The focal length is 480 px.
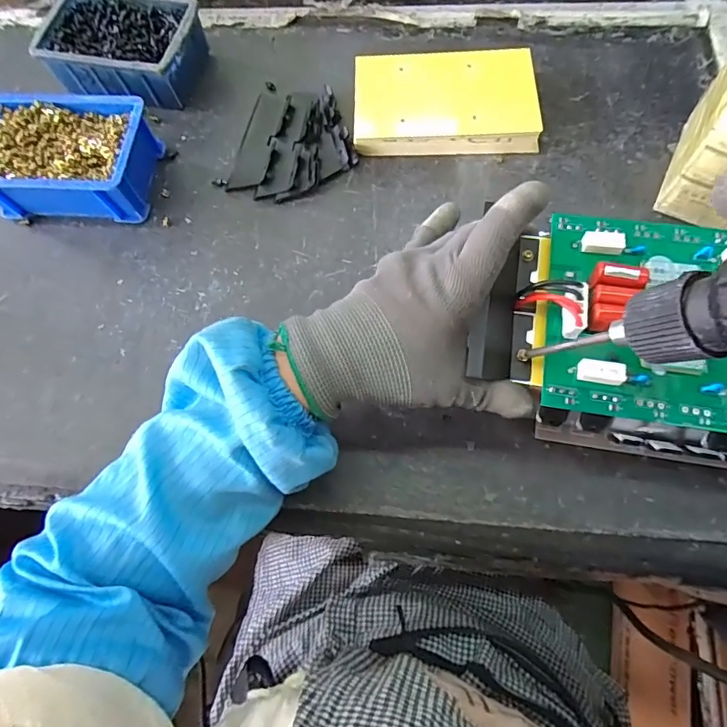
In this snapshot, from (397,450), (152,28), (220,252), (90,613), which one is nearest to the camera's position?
(90,613)

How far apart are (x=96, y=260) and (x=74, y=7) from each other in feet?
0.93

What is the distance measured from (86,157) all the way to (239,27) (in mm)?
247

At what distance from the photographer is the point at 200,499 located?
25.6cm

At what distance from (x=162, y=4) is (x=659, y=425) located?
1.886 feet

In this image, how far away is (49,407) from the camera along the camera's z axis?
37.8 centimetres

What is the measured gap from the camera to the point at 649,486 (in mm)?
337

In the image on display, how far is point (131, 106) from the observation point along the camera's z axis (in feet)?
1.35

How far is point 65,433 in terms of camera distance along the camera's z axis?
0.38m

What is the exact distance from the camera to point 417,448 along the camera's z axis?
0.36 m

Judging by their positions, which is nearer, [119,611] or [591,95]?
[119,611]

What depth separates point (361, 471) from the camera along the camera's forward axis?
353 millimetres

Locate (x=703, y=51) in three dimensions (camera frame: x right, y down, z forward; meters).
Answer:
(0.339, -0.311, 0.460)

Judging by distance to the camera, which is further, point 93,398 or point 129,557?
point 93,398

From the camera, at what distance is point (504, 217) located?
258 millimetres

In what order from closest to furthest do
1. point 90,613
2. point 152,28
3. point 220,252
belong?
point 90,613, point 220,252, point 152,28

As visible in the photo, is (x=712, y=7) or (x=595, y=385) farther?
(x=712, y=7)

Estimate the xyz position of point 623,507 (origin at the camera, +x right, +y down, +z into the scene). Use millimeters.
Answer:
(178, 98, 332)

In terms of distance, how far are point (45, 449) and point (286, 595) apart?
241 mm

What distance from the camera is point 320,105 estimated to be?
1.475 feet

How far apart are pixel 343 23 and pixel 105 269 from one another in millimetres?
365

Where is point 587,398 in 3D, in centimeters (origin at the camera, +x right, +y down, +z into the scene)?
(12.2, 1.9, 26.3)

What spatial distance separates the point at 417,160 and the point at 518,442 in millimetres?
271
